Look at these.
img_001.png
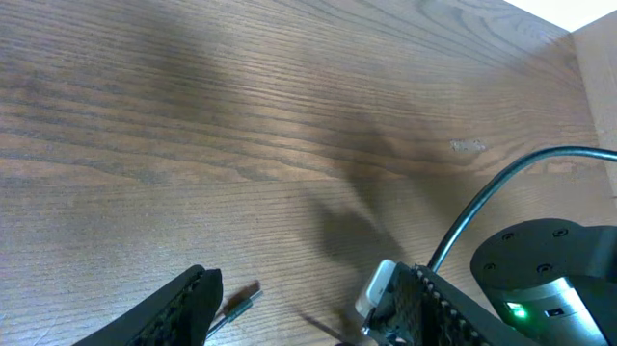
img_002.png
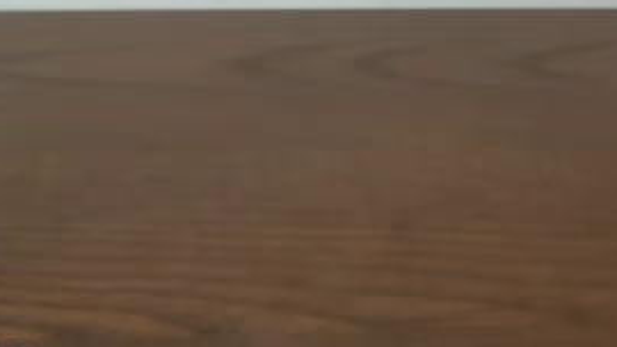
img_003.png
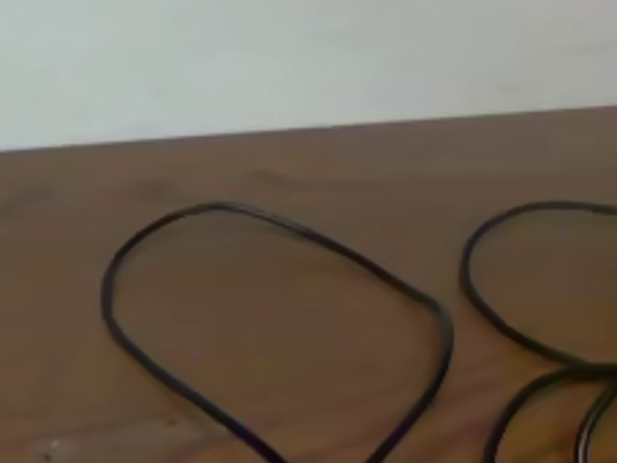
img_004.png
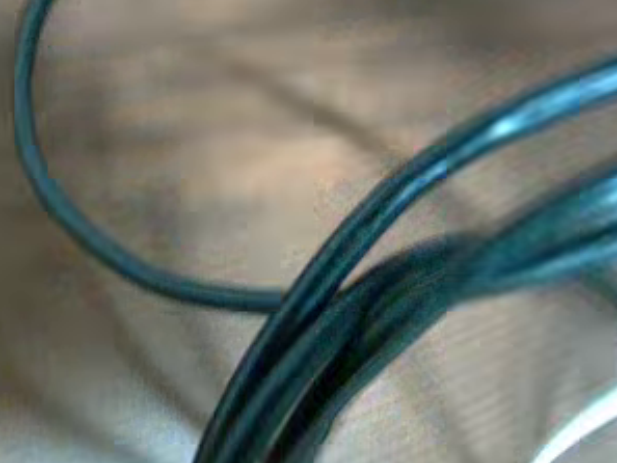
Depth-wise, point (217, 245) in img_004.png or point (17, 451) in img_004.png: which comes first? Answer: point (17, 451) in img_004.png
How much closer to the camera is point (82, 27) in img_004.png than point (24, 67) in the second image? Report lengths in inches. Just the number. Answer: 14.4
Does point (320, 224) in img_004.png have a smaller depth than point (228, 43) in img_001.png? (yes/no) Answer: yes
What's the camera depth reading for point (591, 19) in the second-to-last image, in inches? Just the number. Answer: 27.4
